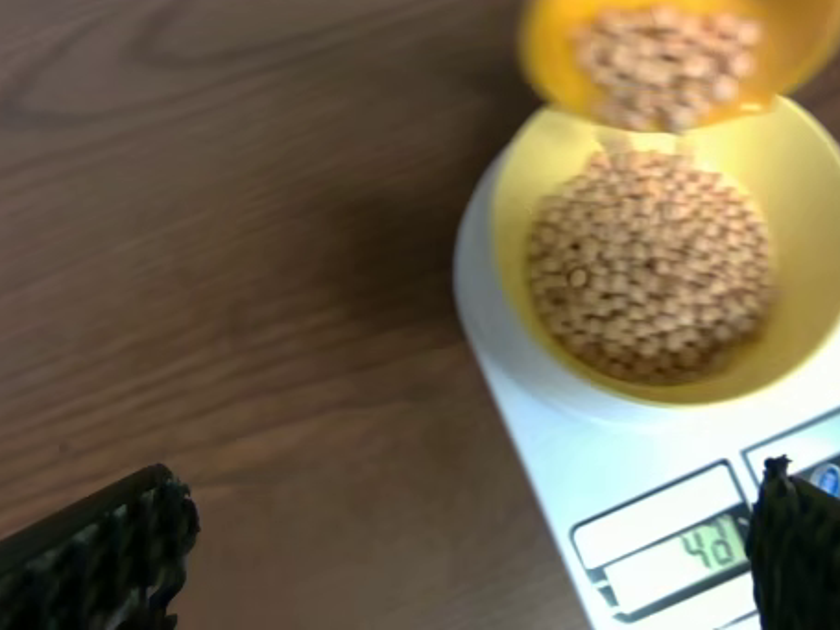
Determine the lateral and vertical displacement of the end effector required to align it with the display in the gripper frame. Answer in centimeters. No need to be exact. Count left and down as positive. Answer: (-8, +12)
Would moving the gripper 6 cm in its pointing direction leave it still before the white scale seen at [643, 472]? Return a boolean. Answer: True
For the bowl seen at [774, 150], what's the left/right correction for the gripper? Answer in centimeters. No need to be exact. Positive means left. Answer: -11
Which way to the white scale from the tool tip, left or right? Answer: right
How far should I advance the hand so its fingertips are level with the display? Answer in centimeters. No need to be exact. Answer: 9
